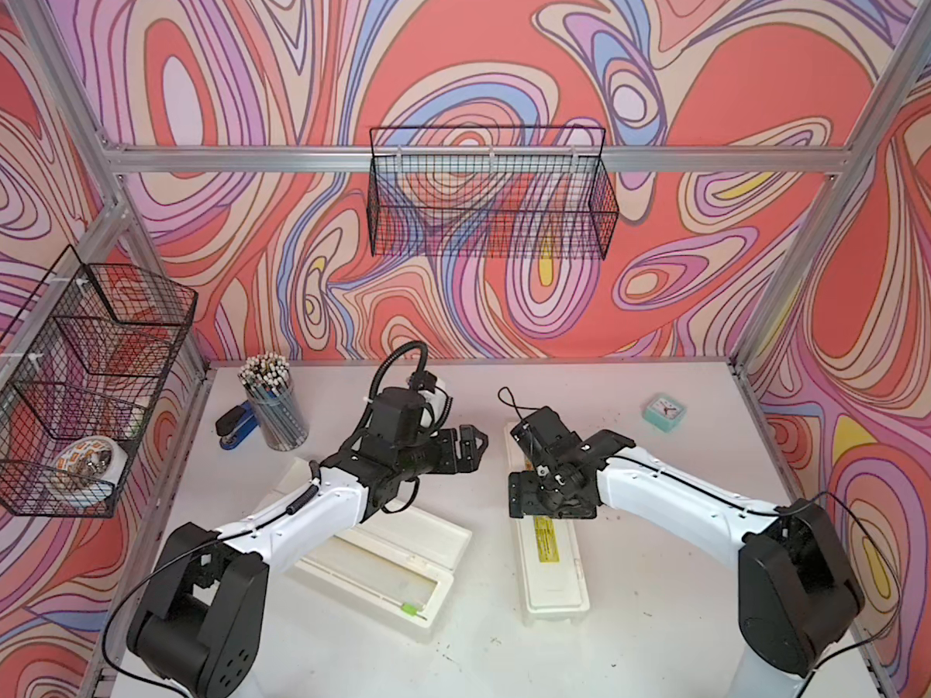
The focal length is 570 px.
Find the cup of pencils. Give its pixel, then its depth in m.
(267, 378), 0.953 m
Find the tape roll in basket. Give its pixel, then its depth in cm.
(90, 457), 74.3 cm
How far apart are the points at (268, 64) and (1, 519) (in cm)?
72.0
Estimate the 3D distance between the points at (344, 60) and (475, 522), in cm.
75.3
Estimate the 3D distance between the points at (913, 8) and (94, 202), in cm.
122.1
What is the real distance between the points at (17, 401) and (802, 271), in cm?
126.7
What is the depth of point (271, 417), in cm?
100.9
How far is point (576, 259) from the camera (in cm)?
109.3
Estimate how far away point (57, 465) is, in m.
0.721
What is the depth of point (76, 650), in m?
0.855
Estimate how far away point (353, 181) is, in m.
0.956
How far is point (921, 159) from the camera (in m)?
0.803
